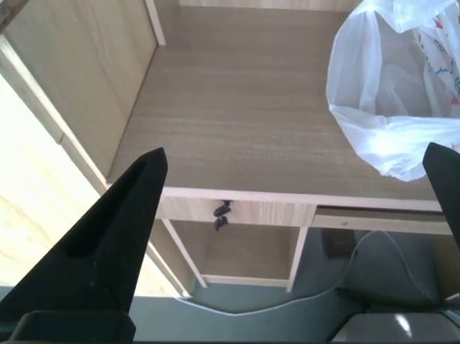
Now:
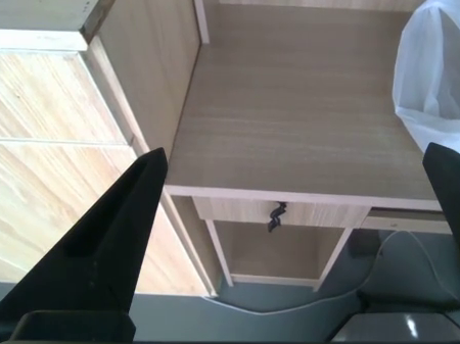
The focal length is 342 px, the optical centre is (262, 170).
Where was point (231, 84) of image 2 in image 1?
[183, 84]
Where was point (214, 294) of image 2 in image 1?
[186, 295]
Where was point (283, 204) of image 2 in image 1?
[227, 202]
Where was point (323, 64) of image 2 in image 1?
[276, 65]
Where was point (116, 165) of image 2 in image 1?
[51, 164]
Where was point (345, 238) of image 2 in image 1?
[302, 237]
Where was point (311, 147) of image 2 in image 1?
[255, 146]
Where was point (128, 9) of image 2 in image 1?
[47, 10]
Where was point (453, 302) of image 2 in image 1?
[427, 302]
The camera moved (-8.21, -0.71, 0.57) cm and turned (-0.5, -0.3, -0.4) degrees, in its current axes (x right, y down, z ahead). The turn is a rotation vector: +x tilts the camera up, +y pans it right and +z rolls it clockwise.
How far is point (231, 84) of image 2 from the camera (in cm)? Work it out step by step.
In image 1: (183, 84)
Lens distortion: small
Without the rotation = (183, 84) rotated by (0.5, 0.3, 0.4) degrees = (185, 80)
Disparity in x = 185 - 231 = -46 px
Pixels from centre = 185 - 262 = -77 px
Depth = (focal length * move right - pixels from centre * move ahead) / disparity = (342 * (-8.21) - (-77) * 0.57) / (-46) = (-2807.82 - (-43.89)) / (-46) = -2763.93 / (-46) = 60.1 cm
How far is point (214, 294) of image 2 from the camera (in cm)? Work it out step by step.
In image 1: (186, 295)
Lens distortion: small
Without the rotation = (186, 295) rotated by (0.5, 0.3, 0.4) degrees = (187, 291)
Disparity in x = 187 - 214 = -27 px
Pixels from centre = 187 - 262 = -75 px
Depth = (focal length * move right - pixels from centre * move ahead) / disparity = (342 * (-8.21) - (-75) * 0.57) / (-27) = (-2807.82 - (-42.75)) / (-27) = -2765.07 / (-27) = 102.4 cm
